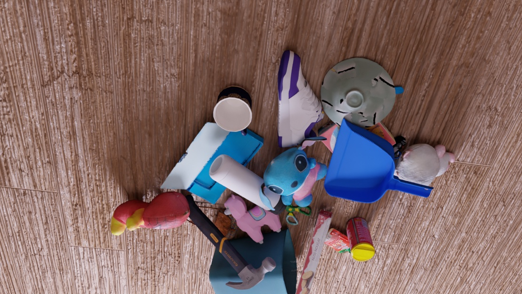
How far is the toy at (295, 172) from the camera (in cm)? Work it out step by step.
Edges: (314, 158), (283, 204)
Real size ≈ 13.9 cm
Apparent size = √((314 - 283)² + (204 - 158)²) = 55 px
Focal length ≈ 430 px
Distance from the camera = focal length × real size / apparent size = 430 × 13.9 / 55 = 108.7 cm
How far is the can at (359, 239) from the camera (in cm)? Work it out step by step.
Edges: (353, 217), (365, 261)
Real size ≈ 13.1 cm
Apparent size = √((365 - 353)² + (261 - 217)²) = 46 px
Distance from the camera = focal length × real size / apparent size = 430 × 13.1 / 46 = 122.5 cm
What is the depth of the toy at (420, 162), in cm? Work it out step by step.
Edges: (398, 162), (453, 162)
Real size ≈ 14.5 cm
Apparent size = 453 - 398 = 55 px
Distance from the camera = focal length × real size / apparent size = 430 × 14.5 / 55 = 113.4 cm
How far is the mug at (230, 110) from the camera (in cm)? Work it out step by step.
Edges: (232, 85), (232, 132)
Real size ≈ 10.9 cm
Apparent size = 132 - 85 = 47 px
Distance from the camera = focal length × real size / apparent size = 430 × 10.9 / 47 = 99.7 cm
